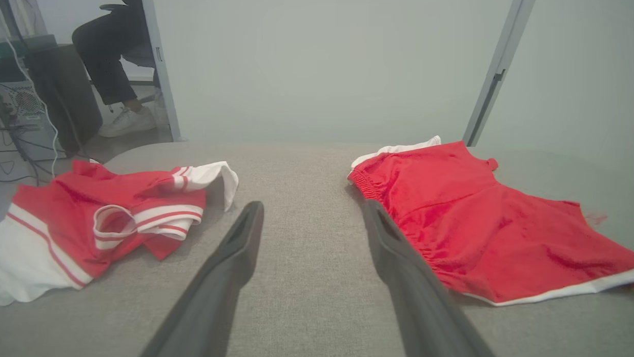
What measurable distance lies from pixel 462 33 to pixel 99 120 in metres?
1.75

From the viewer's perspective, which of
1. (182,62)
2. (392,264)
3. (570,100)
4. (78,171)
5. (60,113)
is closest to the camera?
(392,264)

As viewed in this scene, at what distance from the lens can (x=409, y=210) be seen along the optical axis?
297 mm

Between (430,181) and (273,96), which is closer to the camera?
(430,181)

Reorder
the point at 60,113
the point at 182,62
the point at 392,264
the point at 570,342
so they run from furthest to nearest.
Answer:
the point at 60,113 → the point at 182,62 → the point at 570,342 → the point at 392,264

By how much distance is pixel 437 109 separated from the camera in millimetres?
839

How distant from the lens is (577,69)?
0.80m

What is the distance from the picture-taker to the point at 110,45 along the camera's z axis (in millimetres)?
1299

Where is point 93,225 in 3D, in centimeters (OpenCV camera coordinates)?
(-20.6, 4.3, 22.4)

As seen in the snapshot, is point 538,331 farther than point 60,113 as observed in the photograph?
No

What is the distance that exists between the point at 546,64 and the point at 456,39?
334 mm

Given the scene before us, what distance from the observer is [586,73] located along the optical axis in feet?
2.65

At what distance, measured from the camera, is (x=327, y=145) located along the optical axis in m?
0.51

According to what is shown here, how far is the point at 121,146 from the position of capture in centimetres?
150.3

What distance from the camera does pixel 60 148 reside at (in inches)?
42.49

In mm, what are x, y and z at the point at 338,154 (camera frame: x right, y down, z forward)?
(40, -43, 473)

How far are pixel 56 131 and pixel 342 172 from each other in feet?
4.33

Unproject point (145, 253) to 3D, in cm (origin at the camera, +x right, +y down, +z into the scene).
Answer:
(-17.5, 7.7, 25.1)

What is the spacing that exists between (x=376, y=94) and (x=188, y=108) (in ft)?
1.92

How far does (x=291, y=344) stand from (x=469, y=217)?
23.2 centimetres

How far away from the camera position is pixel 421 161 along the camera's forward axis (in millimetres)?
426

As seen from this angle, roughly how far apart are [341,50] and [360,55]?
0.06 m

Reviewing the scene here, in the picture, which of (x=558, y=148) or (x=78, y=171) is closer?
(x=78, y=171)
